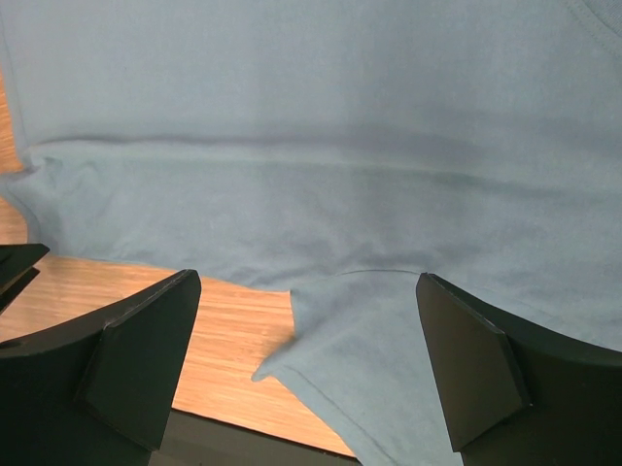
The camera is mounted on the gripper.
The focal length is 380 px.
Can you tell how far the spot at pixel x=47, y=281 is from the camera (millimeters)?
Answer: Depth: 495 millimetres.
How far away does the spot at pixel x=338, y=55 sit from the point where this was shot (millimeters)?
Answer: I'd say 264 millimetres.
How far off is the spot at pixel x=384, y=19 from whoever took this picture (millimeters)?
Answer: 246 millimetres or so.
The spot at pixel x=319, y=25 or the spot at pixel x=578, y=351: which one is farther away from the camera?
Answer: Looks like the spot at pixel x=319, y=25.
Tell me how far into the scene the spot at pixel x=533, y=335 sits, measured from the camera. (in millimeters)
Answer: 83 millimetres or so.
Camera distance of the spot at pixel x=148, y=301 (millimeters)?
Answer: The spot at pixel x=148, y=301 sits about 105 millimetres away.
